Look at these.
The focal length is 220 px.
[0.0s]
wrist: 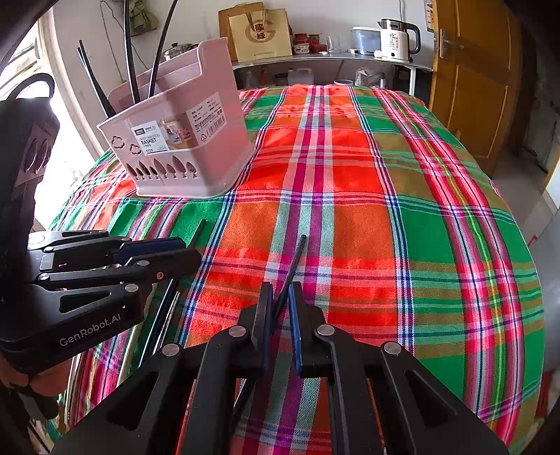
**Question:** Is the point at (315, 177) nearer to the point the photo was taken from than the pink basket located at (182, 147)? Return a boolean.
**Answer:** False

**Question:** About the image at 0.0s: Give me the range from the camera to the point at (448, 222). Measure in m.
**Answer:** About 0.132 m

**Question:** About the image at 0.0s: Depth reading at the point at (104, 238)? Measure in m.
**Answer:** About 0.118 m

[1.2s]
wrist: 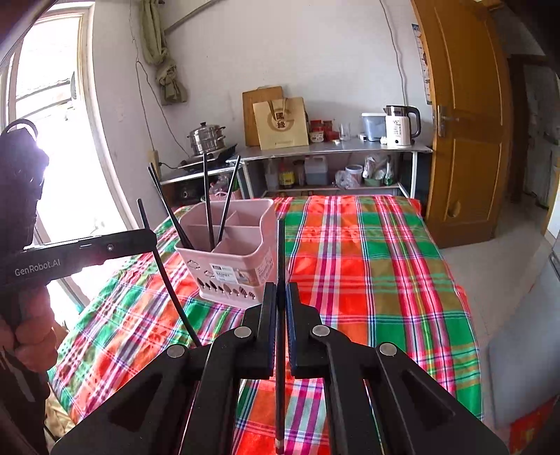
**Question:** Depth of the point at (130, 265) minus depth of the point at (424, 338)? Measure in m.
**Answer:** About 0.265 m

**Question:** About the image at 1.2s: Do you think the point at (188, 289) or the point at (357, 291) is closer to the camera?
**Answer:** The point at (357, 291)

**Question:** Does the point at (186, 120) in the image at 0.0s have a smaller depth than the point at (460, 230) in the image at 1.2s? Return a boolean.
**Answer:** True

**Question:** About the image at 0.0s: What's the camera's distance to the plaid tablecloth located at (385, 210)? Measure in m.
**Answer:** About 0.149 m

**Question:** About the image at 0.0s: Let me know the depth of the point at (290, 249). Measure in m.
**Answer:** About 0.144 m

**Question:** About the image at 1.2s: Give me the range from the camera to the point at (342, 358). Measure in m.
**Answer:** About 0.062 m

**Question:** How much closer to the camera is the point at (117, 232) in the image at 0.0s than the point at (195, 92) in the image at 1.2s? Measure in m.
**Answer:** 1.190 m

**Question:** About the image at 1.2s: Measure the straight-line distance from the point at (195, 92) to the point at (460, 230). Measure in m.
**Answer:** About 2.280 m

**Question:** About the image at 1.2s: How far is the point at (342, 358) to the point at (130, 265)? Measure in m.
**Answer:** About 0.588 m

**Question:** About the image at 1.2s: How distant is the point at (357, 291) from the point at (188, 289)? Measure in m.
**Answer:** About 0.297 m

